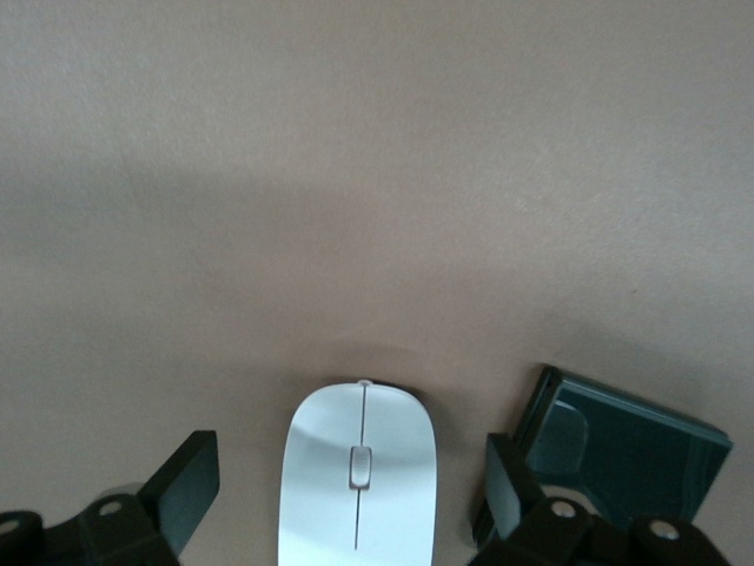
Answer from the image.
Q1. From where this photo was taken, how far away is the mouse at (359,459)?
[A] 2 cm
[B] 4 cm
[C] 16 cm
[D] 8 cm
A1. C

